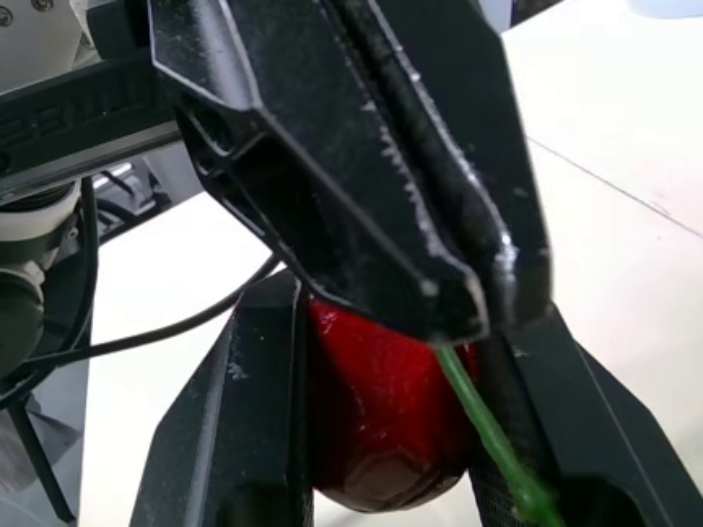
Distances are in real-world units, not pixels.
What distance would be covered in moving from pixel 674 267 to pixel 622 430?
0.338 meters

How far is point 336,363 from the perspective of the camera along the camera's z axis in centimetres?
7.3

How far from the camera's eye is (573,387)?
6.7 centimetres

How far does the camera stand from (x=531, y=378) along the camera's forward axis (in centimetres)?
6.6

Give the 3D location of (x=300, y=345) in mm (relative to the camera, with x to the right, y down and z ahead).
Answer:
(-6, 9, 69)

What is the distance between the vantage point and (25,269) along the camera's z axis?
0.231 meters

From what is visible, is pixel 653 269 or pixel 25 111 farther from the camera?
pixel 653 269

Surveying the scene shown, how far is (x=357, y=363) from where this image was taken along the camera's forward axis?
0.237 feet

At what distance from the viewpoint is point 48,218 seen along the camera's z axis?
0.730ft

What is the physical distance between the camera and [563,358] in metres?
0.069

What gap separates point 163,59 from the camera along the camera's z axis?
6.9 centimetres

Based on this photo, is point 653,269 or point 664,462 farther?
point 653,269

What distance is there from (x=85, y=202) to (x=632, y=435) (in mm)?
224

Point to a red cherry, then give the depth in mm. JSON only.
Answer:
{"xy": [375, 412], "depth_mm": 71}

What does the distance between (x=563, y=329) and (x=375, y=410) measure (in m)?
0.023

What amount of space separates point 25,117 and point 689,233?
376mm

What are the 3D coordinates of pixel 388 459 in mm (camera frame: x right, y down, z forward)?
(4, 21, 71)

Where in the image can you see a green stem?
(515, 488)

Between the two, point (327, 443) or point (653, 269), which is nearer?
point (327, 443)
